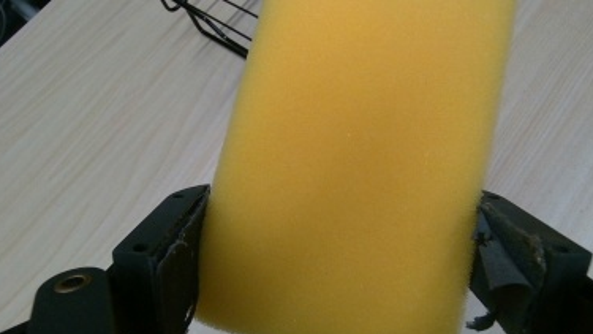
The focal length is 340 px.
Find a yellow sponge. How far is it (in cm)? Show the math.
Position in the image: (340, 220)
Edge pixels: (223, 147), (480, 192)
Size in pixels = √((480 - 223)² + (192 - 147)²) = 261 px
Physical size ≈ 6.6 cm
Depth = focal length · physical size / size in pixels = 340 · 6.6 / 261 = 8.6 cm
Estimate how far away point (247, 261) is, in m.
0.08
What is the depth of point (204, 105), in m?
0.28
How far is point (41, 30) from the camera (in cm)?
34.5
